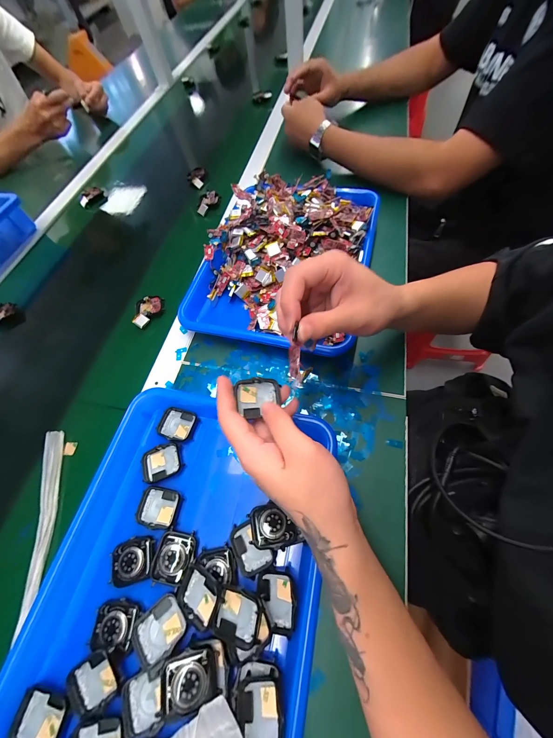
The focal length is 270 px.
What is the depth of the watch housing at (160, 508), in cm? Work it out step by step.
Endpoints: (164, 488), (151, 528)
Physical size: about 4.5 cm
Size in the image = sqrt((164 - 151)^2 + (528 - 488)^2) = 42 px
Distance = focal length * physical size / size in the image = 270 * 4.5 / 42 = 28.9 cm
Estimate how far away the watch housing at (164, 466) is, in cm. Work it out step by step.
Endpoints: (142, 467), (180, 459)
Physical size: about 4.5 cm
Size in the image = sqrt((180 - 142)^2 + (467 - 459)^2) = 39 px
Distance = focal length * physical size / size in the image = 270 * 4.5 / 39 = 31.2 cm
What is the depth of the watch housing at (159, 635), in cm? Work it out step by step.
Endpoints: (136, 653), (182, 612)
Physical size: about 5.5 cm
Size in the image = sqrt((182 - 136)^2 + (653 - 612)^2) = 62 px
Distance = focal length * physical size / size in the image = 270 * 5.5 / 62 = 24.0 cm
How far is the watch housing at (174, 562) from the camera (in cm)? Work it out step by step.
Endpoints: (182, 532), (166, 584)
Physical size: about 5.3 cm
Size in the image = sqrt((182 - 166)^2 + (584 - 532)^2) = 54 px
Distance = focal length * physical size / size in the image = 270 * 5.3 / 54 = 26.5 cm
